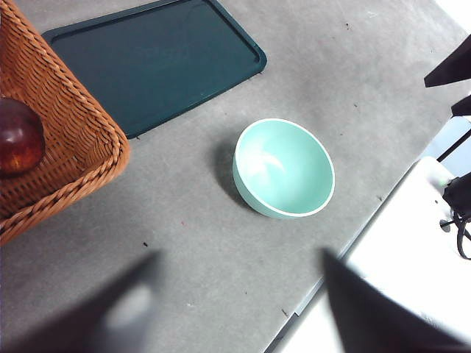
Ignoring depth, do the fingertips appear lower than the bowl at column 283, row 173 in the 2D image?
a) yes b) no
a
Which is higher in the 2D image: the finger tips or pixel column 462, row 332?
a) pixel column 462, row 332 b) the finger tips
b
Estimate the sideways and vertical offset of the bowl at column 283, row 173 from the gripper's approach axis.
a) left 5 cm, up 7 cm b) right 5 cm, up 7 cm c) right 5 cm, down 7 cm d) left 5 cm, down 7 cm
c
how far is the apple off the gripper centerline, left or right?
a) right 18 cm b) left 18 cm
b
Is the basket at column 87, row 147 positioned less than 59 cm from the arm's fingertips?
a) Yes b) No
a
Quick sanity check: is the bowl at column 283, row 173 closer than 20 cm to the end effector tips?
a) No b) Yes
a
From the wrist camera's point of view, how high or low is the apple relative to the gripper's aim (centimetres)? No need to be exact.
up 1 cm
